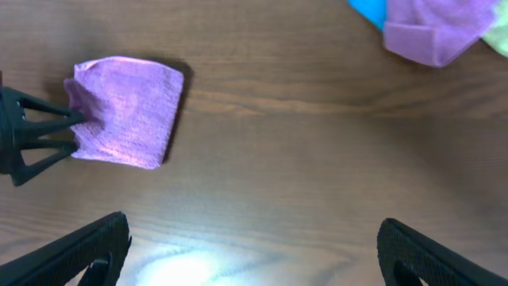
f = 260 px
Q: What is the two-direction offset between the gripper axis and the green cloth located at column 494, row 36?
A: right 29.8 cm and up 5.8 cm
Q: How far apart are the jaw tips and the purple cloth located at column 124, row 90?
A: 32.1 cm
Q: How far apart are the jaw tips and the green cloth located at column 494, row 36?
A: 40.7 cm
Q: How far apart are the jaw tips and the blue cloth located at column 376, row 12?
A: 38.4 cm
